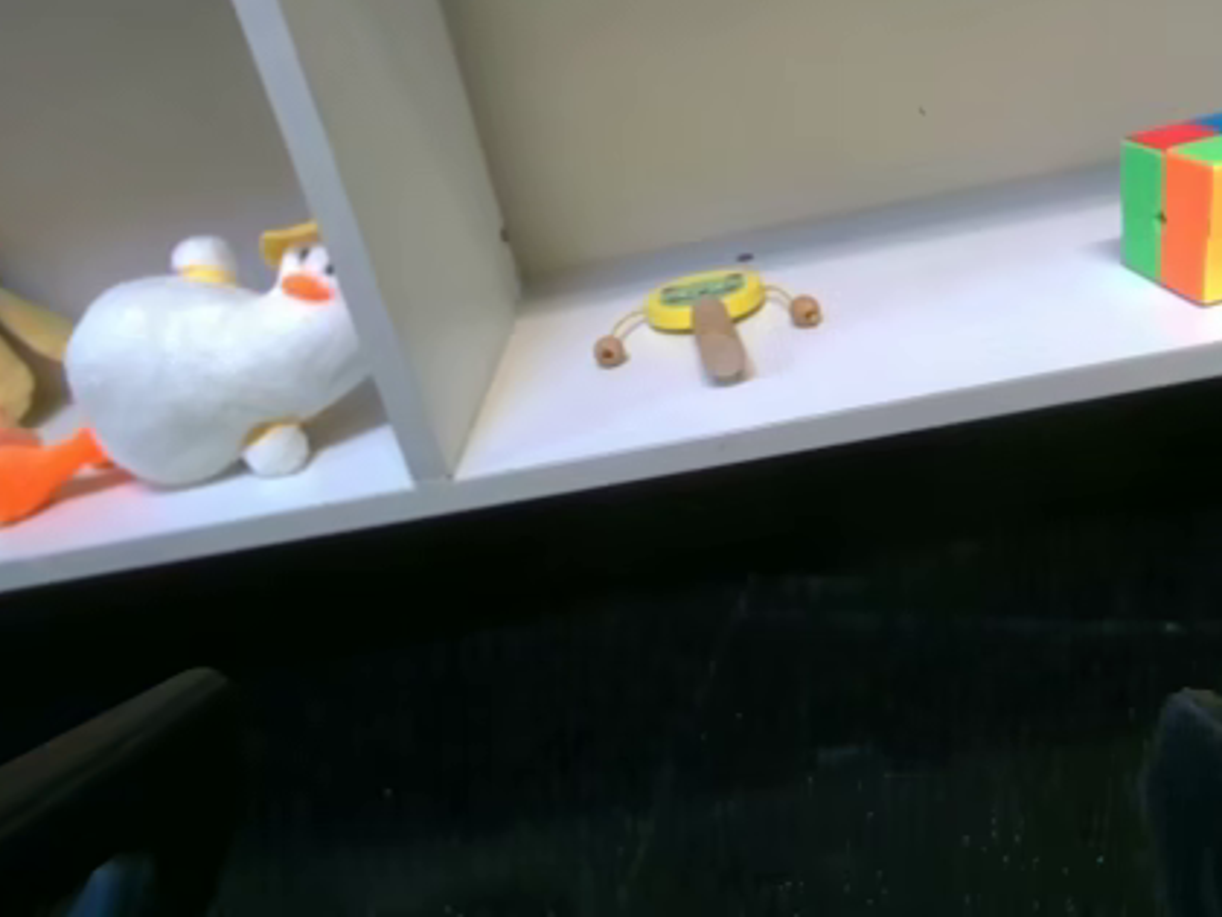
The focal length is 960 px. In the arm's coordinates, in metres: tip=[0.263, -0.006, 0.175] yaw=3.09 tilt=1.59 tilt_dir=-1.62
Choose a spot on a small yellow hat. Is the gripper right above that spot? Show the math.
Small yellow hat: pixel (289, 237)
Spot straight below the gripper: below the image
Gap right in the image ≈ -0.155 m
Gap up in the image ≈ 0.254 m
Image right, in the arm's axes = (cos(yaw), sin(yaw)) = (cos(3.09), sin(3.09)) = (-0.999, 0.052)
Image up, in the arm's axes = (-sin(yaw), cos(yaw)) = (-0.052, -0.999)
Move = gap right × image right + gap up × image up = -0.155 × (-0.999, 0.052) + 0.254 × (-0.052, -0.999) = (0.142, -0.262) m
Target = tip + move = (0.263, -0.006) + (0.142, -0.262) = (0.405, -0.268) m
Distance to move = √(0.142² + (-0.262)²) = 0.298 m
Lined up (within 0.02 m)? 0.298 ≥ 0.02, so no
